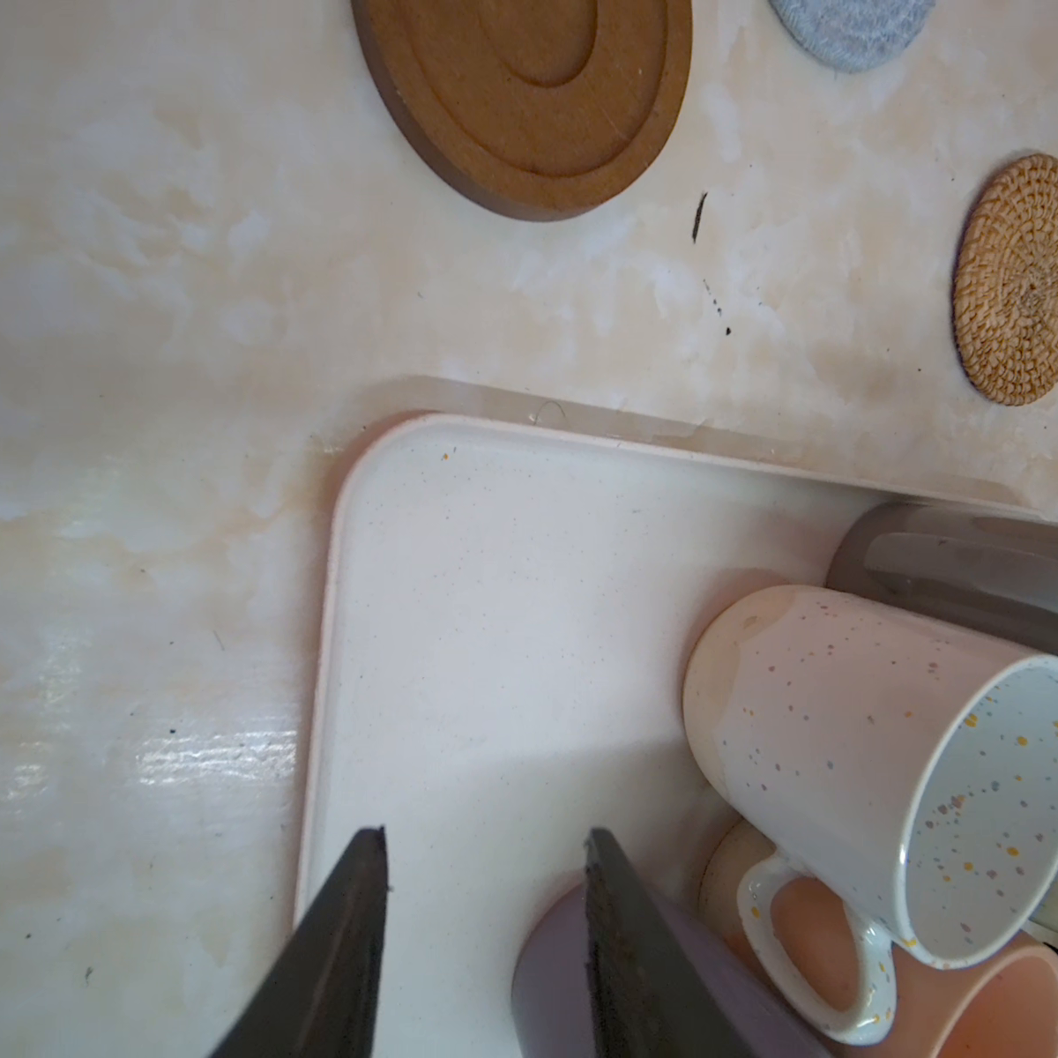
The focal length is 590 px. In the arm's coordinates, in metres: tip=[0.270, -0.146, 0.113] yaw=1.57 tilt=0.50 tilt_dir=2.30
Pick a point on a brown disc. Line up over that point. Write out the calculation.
Brown disc: pixel (534, 93)
Going straight down, the gripper lands at: (356, 648)
Gap right in the image ≈ 0.057 m
Gap up in the image ≈ 0.157 m
Image right, in the arm's axes = (cos(yaw), sin(yaw)) = (cos(1.57), sin(1.57)) = (0.001, 1.000)
Image up, in the arm's axes = (-sin(yaw), cos(yaw)) = (-1.000, 0.001)
Move = gap right · image right + gap up · image up = 0.057 · (0.001, 1.000) + 0.157 · (-1.000, 0.001) = (-0.157, 0.057) m
Target = tip + move = (0.270, -0.146) + (-0.157, 0.057) = (0.113, -0.089) m
Distance to move = √((-0.157)² + 0.057²) = 0.167 m
Already lined up (within 0.02 m)? 0.167 ≥ 0.02, so no
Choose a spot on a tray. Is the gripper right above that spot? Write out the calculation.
Tray: pixel (540, 560)
Going straight down, the gripper lands at: (356, 648)
Gap right in the image ≈ 0.065 m
Gap up in the image ≈ 0.021 m
Image right, in the arm's axes = (cos(yaw), sin(yaw)) = (cos(1.57), sin(1.57)) = (0.001, 1.000)
Image up, in the arm's axes = (-sin(yaw), cos(yaw)) = (-1.000, 0.001)
Move = gap right · image right + gap up · image up = 0.065 · (0.001, 1.000) + 0.021 · (-1.000, 0.001) = (-0.021, 0.065) m
Target = tip + move = (0.270, -0.146) + (-0.021, 0.065) = (0.249, -0.081) m
Distance to move = √((-0.021)² + 0.065²) = 0.068 m
Lined up (within 0.02 m)? 0.068 ≥ 0.02, so no
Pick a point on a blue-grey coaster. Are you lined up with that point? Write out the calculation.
Blue-grey coaster: pixel (852, 41)
Going straight down, the gripper lands at: (356, 648)
Gap right in the image ≈ 0.193 m
Gap up in the image ≈ 0.199 m
Image right, in the arm's axes = (cos(yaw), sin(yaw)) = (cos(1.57), sin(1.57)) = (0.001, 1.000)
Image up, in the arm's axes = (-sin(yaw), cos(yaw)) = (-1.000, 0.001)
Move = gap right · image right + gap up · image up = 0.193 · (0.001, 1.000) + 0.199 · (-1.000, 0.001) = (-0.199, 0.193) m
Target = tip + move = (0.270, -0.146) + (-0.199, 0.193) = (0.071, 0.047) m
Distance to move = √((-0.199)² + 0.193²) = 0.277 m
Lined up (within 0.02 m)? 0.277 ≥ 0.02, so no
